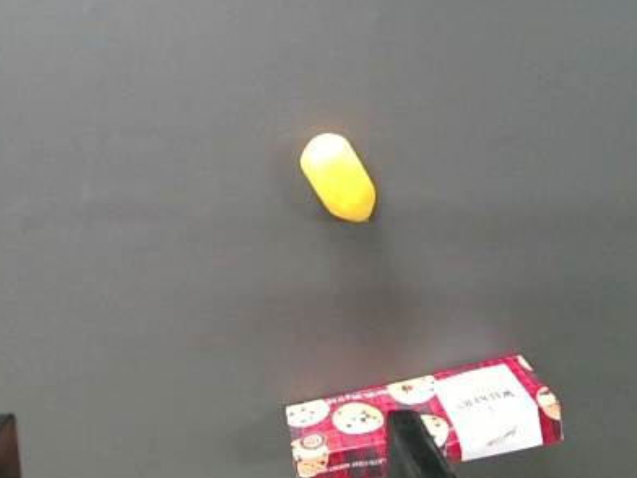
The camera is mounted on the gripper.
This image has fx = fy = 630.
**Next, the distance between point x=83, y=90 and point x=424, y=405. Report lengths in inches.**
17.2

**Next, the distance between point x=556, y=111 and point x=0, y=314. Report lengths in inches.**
21.8

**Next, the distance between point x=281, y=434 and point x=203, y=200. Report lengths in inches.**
9.9

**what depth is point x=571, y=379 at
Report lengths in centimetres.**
66.5

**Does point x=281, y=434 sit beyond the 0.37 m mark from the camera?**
Yes

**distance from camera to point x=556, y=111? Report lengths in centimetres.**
59.2

